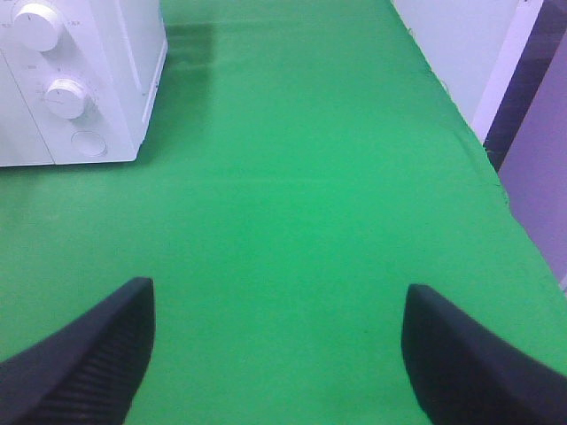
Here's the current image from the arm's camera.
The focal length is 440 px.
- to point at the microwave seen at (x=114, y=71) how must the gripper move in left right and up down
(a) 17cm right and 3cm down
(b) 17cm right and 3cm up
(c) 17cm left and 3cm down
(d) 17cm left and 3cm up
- (d)
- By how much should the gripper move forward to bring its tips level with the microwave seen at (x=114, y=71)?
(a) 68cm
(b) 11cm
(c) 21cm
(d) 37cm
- (d)
